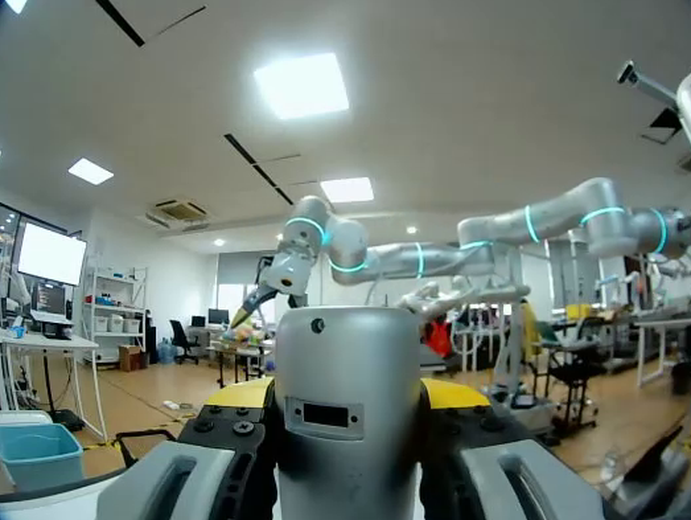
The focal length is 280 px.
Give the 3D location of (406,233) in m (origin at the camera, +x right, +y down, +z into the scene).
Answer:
(1.089, -0.475, 4.932)

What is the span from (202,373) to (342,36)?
15.499 ft

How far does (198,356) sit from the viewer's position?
4963 mm

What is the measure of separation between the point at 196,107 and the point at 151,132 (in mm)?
633

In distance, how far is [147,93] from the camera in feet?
5.01

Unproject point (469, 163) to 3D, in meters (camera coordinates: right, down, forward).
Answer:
(1.395, -1.094, 2.806)

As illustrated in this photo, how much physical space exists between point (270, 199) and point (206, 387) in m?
2.77

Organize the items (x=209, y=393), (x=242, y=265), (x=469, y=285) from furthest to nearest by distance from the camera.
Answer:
1. (x=242, y=265)
2. (x=209, y=393)
3. (x=469, y=285)

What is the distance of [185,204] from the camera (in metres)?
3.66

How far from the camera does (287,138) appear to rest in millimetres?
2434

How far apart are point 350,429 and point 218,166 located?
10.657 feet

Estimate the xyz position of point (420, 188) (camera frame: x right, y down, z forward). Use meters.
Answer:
(0.981, -0.935, 3.487)

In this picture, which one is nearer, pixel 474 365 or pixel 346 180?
pixel 346 180

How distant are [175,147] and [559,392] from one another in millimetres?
4863

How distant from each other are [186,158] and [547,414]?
407.7 cm

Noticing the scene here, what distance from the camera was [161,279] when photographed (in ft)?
15.27

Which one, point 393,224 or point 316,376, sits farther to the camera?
point 393,224

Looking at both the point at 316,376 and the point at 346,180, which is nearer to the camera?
the point at 316,376

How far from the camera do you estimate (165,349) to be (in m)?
4.19

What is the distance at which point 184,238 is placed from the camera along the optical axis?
4.84 metres

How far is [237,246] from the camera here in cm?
543.0

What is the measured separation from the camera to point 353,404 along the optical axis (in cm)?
7.6

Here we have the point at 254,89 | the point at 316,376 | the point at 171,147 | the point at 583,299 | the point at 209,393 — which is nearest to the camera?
the point at 316,376
